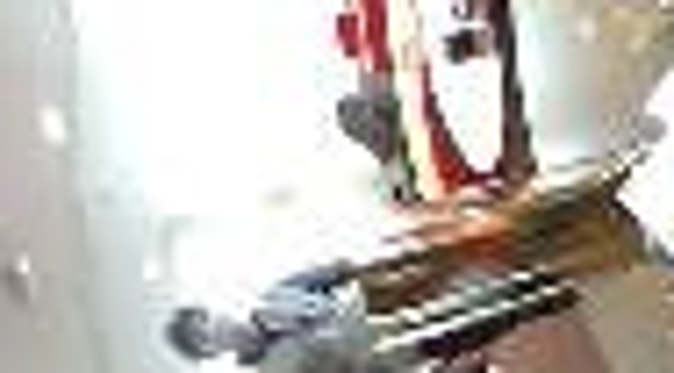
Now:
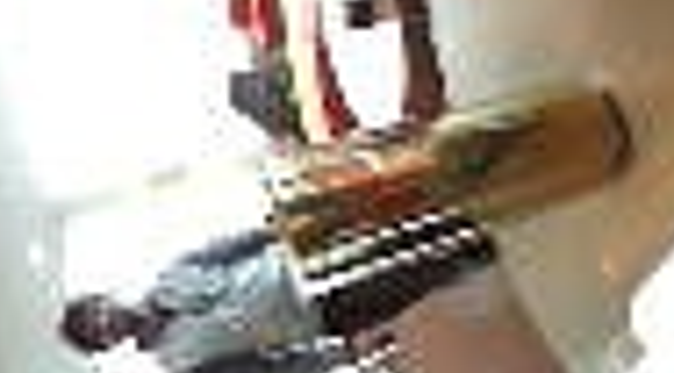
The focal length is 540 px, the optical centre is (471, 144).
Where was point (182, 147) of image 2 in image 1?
[295, 166]
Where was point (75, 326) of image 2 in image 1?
[182, 333]
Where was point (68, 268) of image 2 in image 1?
[179, 282]
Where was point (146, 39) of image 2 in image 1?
[259, 66]
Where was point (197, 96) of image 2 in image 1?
[309, 120]
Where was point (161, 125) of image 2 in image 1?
[275, 144]
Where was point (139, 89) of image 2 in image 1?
[252, 113]
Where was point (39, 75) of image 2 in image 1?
[156, 99]
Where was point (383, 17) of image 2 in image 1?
[483, 52]
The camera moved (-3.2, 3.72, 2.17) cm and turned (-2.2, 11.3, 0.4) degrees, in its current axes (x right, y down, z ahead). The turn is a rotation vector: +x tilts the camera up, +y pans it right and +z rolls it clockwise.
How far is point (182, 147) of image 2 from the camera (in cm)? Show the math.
Match in image 1: (295, 166)
Lens distortion: too large to triangulate
Depth by eye ≈ 491.9 cm
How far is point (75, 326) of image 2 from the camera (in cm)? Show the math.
Match in image 1: (182, 333)
Lens distortion: too large to triangulate
Depth by eye ≈ 138.9 cm
